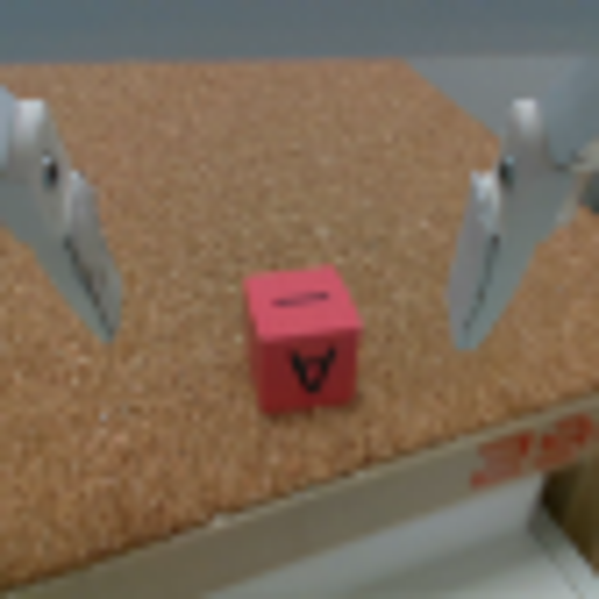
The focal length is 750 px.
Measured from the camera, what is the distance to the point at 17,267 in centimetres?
32.6

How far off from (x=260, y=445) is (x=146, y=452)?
0.124ft

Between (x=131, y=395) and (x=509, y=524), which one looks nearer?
(x=131, y=395)

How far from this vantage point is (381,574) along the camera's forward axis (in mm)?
328

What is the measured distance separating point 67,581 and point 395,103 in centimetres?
33.3

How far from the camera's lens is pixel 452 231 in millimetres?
352

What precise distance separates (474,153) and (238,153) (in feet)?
0.42

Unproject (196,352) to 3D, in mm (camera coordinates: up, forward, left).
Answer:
(-20, 288, 42)

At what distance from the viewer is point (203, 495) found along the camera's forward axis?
0.779 ft

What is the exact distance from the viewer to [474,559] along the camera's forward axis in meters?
0.34

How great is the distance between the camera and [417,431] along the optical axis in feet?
0.85

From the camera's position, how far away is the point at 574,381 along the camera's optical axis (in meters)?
0.28

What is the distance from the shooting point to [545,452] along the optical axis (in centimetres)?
28.7

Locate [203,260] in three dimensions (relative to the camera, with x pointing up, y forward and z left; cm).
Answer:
(1.8, 33.3, 4.6)

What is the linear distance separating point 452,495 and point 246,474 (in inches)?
3.26

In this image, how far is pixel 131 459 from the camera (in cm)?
24.8

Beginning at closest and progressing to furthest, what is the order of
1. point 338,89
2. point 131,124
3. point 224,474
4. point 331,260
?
point 224,474
point 331,260
point 131,124
point 338,89

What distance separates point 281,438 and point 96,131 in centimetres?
24.4

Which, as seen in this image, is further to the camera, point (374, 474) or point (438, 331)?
point (438, 331)

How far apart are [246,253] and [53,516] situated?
0.15 m

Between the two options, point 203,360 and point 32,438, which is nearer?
point 32,438

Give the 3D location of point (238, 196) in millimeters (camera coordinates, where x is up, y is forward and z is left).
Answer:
(52, 374, 34)

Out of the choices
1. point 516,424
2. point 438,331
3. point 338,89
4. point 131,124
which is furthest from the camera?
point 338,89
